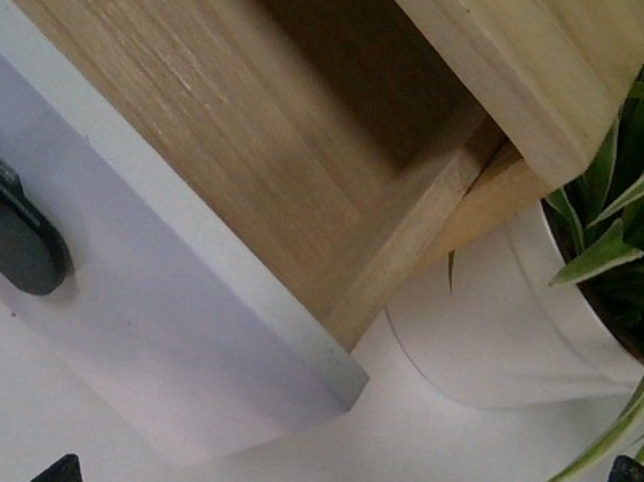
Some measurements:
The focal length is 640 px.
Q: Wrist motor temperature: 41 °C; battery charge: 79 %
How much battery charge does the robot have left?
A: The battery charge is at 79 %.
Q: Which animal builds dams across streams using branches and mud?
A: The beaver
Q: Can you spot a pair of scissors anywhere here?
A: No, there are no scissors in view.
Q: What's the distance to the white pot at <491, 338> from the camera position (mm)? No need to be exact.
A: It's about 336 mm away.
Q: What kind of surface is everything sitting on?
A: Everything is on a plain white surface.
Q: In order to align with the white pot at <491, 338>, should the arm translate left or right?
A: The white pot at <491, 338>? right.
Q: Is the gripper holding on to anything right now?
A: No, the gripper doesn't appear to be holding anything; only its dark tips show at the bottom corners.
